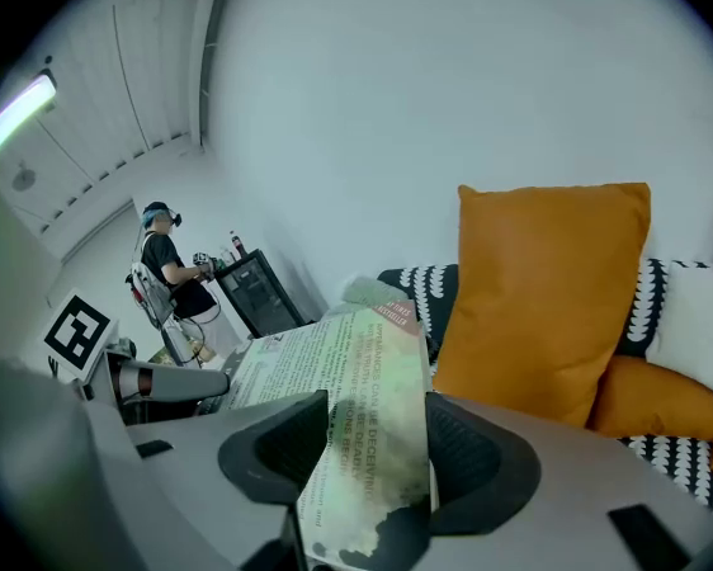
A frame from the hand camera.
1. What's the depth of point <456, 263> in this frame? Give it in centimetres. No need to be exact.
53
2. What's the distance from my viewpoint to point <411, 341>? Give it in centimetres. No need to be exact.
11
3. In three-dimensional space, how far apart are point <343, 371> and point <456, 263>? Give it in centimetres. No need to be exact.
53
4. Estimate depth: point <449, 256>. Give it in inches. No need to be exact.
21
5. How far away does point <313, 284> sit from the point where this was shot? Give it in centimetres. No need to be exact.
157
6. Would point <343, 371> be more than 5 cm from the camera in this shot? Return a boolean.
true
